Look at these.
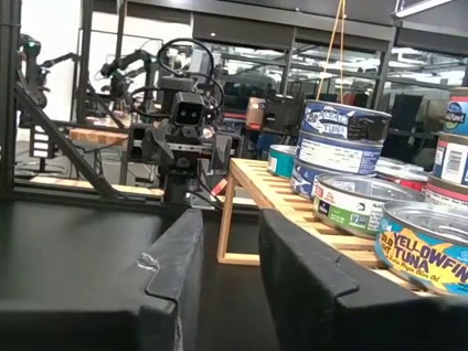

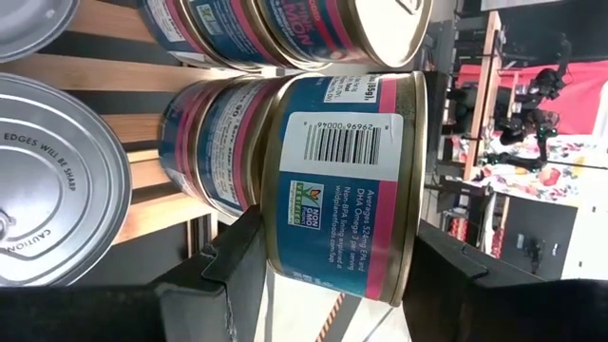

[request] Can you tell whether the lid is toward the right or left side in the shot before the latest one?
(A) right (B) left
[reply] A
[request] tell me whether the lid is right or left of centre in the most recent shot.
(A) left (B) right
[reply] A
